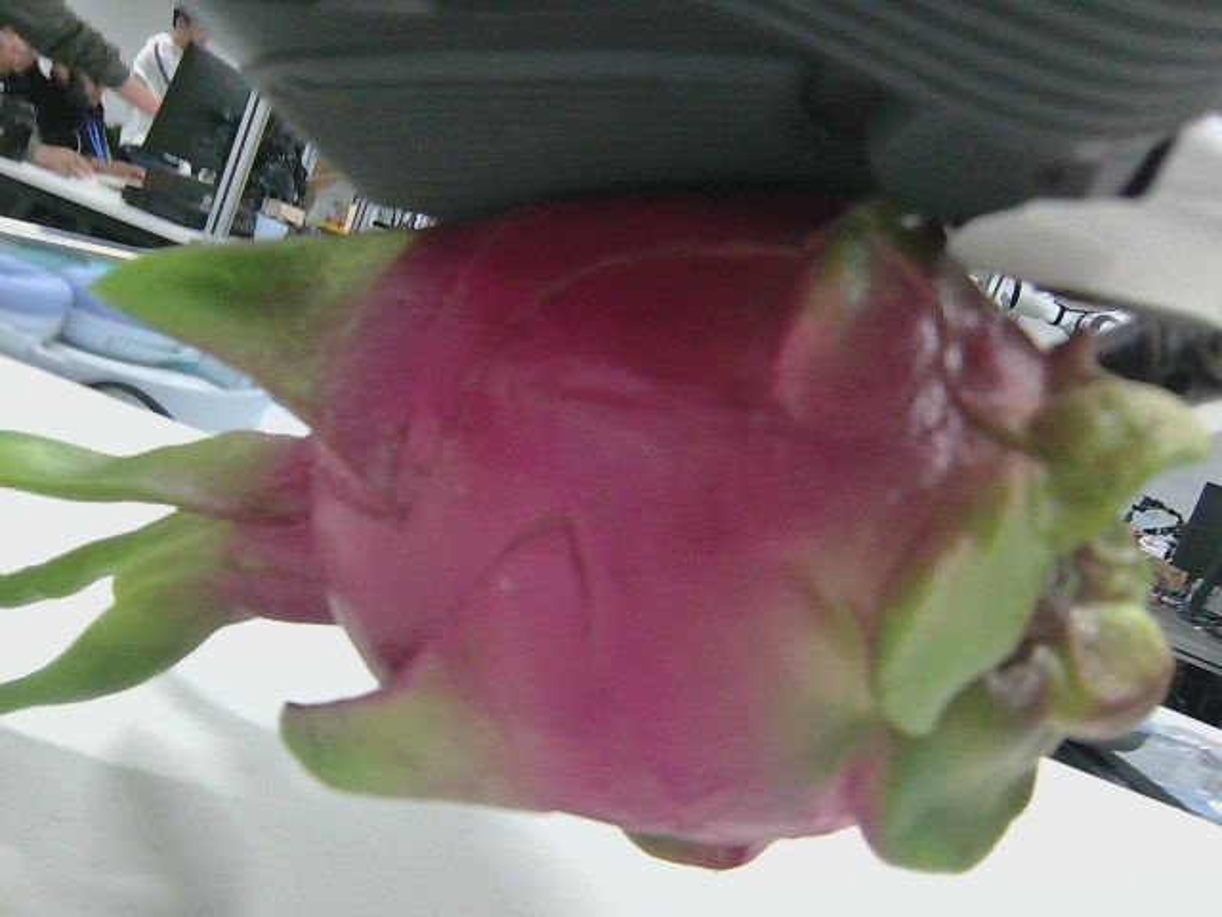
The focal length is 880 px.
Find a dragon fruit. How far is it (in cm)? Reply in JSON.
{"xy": [711, 533], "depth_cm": 9.1}
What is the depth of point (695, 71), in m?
0.079
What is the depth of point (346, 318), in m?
0.110
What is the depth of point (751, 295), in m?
0.090
